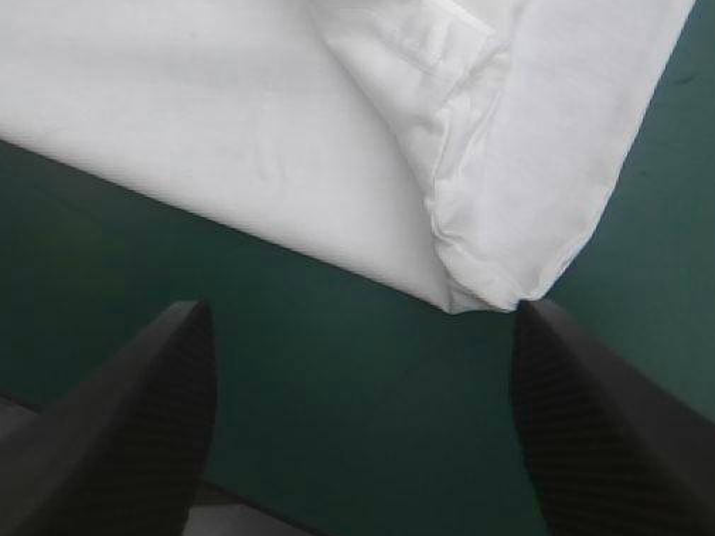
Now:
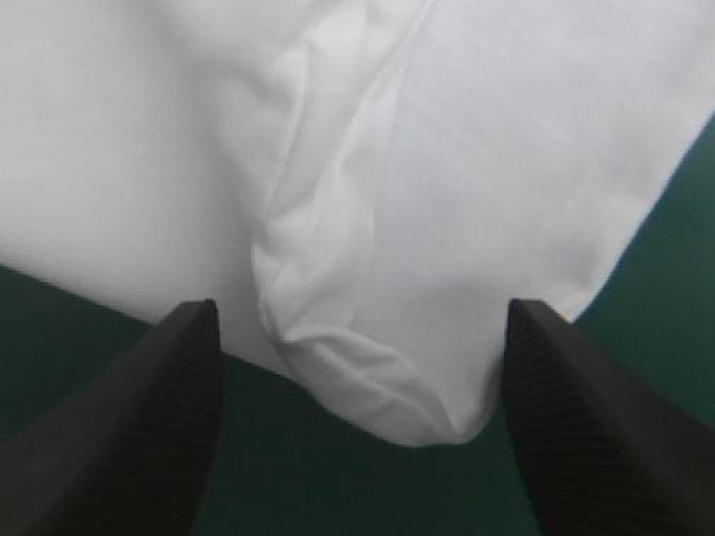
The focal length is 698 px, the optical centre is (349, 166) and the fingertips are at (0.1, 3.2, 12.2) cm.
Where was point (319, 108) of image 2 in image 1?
[454, 134]
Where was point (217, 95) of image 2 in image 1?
[408, 136]
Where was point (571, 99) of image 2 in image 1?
[570, 141]
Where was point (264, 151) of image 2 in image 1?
[431, 152]
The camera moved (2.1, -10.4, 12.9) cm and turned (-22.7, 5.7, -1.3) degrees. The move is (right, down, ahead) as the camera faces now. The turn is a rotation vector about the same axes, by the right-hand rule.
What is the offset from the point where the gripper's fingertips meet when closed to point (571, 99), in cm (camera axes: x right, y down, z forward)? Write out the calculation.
In image 1: (570, 141)
Lens distortion: small
Corrected for the turn = (570, 141) rotated by (22.7, -5.7, 1.3) degrees = (516, -146)
Parallax in y = -146 - 99 = -245 px
Pixels from centre = -146 - 166 = -312 px
Depth = (focal length * move down - pixels from centre * move ahead) / parallax = (698 * (-10.4) - (-312) * 12.9) / (-245) = (-7259.2 - (-4024.8)) / (-245) = -3234.4 / (-245) = 13.2 cm
Right of the camera = (x - centre x) * depth / focal length = (571 - 349) * 13.2 / 698 = 4.2 cm
Down from the camera = (y - centre y) * depth / focal length = (99 - 166) * 13.2 / 698 = -1.3 cm
From the fingertips = (right, down, depth) - fingertips = (4.2, -1.3, 13.2) - (0.1, 3.2, 12.2) = (4.1, -4.5, 1.0) cm
Between the fingers? no
